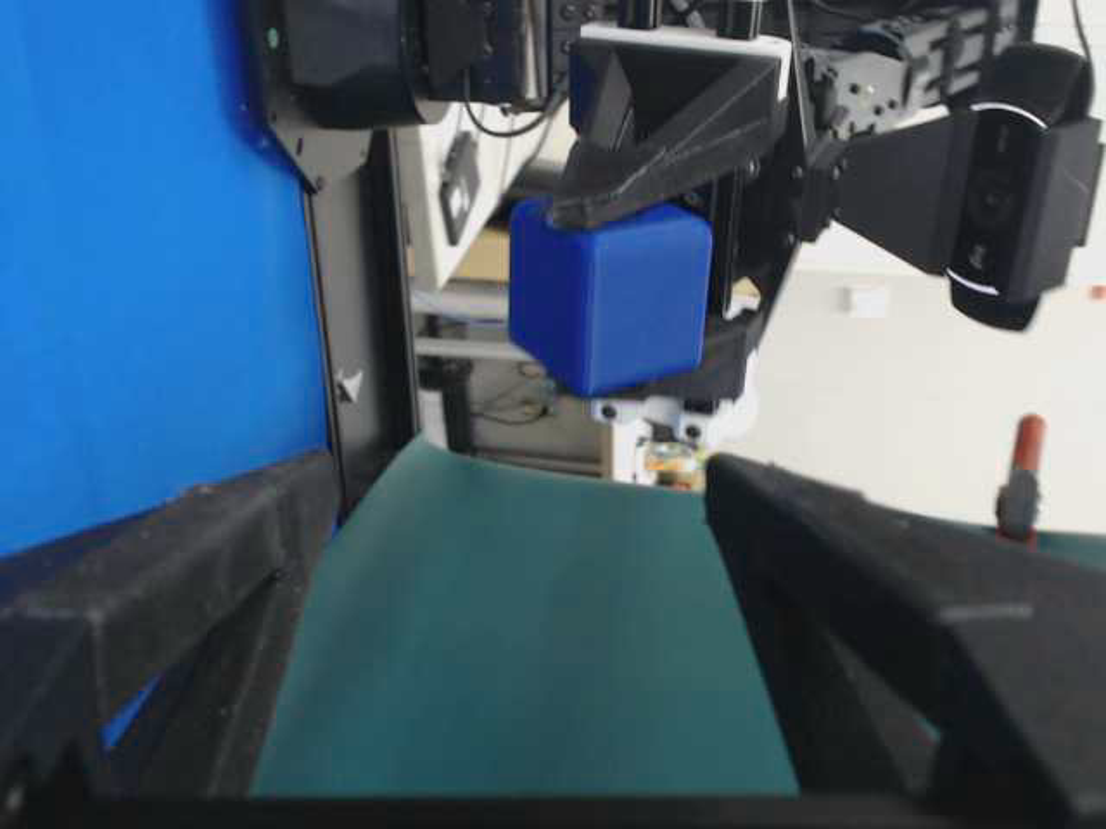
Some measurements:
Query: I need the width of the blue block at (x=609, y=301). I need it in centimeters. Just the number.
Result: 5.1
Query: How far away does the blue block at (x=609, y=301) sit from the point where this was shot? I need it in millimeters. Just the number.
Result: 273
